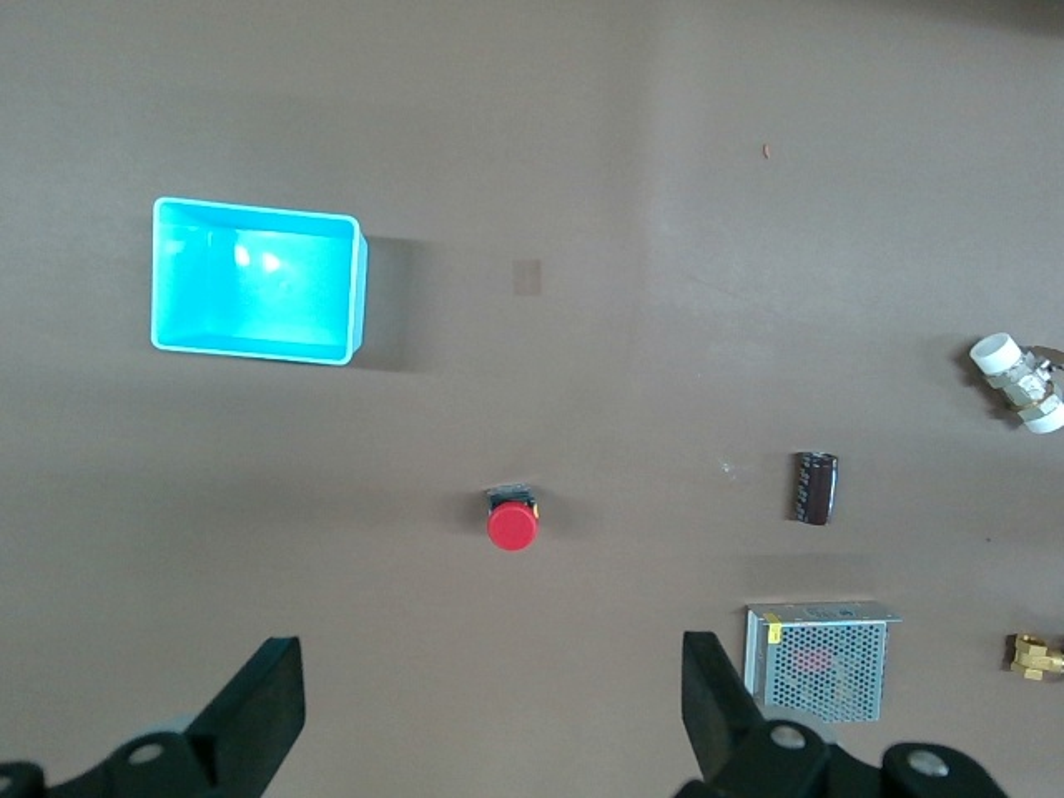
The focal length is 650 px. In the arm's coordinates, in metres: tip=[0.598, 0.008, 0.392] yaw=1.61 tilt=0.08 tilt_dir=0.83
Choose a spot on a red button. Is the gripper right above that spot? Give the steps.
Red button: at (512, 521)
Where the gripper would land: (500, 413)
Error right in the picture ~ 0.008 m
Error up in the picture ~ -0.073 m
Picture right, in the arm's axes = (cos(yaw), sin(yaw)) = (cos(1.61), sin(1.61)) = (-0.039, 0.999)
Picture up, in the arm's axes = (-sin(yaw), cos(yaw)) = (-0.999, -0.039)
Move = error right * picture right + error up * picture up = 0.008 * (-0.039, 0.999) + (-0.073) * (-0.999, -0.039) = (0.073, 0.011) m
Target = tip + move = (0.598, 0.008) + (0.073, 0.011) = (0.671, 0.019) m
Distance to move = sqrt(0.073**2 + 0.011**2) = 0.074 m
Lined up (within 0.02 m)? 0.074 >= 0.02, so no
